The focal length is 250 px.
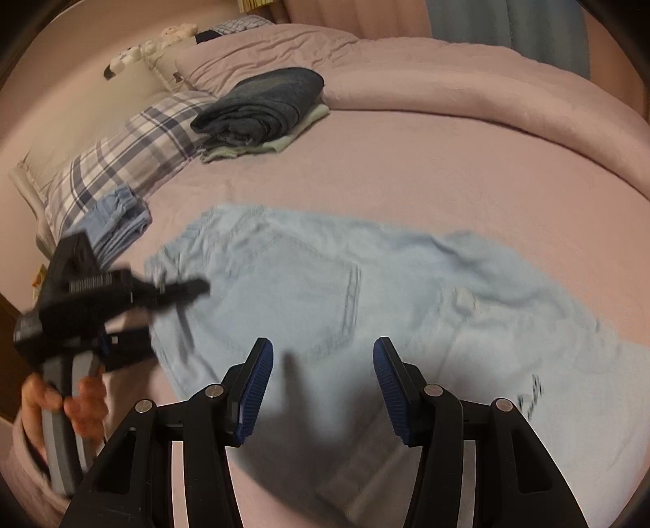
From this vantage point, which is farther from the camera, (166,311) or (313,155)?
(313,155)

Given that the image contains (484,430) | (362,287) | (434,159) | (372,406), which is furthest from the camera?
(434,159)

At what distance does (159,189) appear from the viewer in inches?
17.10

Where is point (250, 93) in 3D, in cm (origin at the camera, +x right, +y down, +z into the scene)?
(-13.1, -32.7, 34.6)

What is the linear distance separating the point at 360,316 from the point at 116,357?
0.573 feet

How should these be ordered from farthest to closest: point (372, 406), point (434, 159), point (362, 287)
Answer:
point (434, 159) > point (362, 287) > point (372, 406)

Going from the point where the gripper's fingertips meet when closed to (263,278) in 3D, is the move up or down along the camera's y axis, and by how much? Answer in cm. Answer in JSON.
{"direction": "up", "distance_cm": 3.5}

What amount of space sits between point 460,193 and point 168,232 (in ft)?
1.207

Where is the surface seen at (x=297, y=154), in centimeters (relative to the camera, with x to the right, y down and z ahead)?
(-3.7, -17.8, 33.6)

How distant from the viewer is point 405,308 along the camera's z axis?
0.155 metres

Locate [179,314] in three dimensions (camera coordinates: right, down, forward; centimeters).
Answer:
(-11.7, 3.0, 17.9)

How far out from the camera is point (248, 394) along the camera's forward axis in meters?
0.077

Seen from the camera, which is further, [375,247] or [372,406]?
[375,247]

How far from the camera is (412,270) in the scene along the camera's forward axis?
0.169 meters

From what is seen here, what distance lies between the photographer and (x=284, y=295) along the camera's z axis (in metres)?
0.180

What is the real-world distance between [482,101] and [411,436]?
0.475 metres

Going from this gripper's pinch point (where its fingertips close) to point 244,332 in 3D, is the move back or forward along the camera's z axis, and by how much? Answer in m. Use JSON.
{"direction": "forward", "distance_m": 0.039}

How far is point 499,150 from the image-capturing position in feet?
0.818

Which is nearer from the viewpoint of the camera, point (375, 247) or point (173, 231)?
point (375, 247)

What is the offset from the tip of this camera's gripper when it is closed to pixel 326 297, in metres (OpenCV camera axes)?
(0.001, -0.023, 0.042)

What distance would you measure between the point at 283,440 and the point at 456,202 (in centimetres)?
23.3

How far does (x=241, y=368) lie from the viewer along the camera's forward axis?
0.089m

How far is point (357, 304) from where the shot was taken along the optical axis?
165 mm

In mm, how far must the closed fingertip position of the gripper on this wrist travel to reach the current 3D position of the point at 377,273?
70

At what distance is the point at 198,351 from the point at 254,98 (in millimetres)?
399

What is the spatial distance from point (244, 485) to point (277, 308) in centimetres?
12.5

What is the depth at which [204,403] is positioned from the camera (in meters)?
0.066
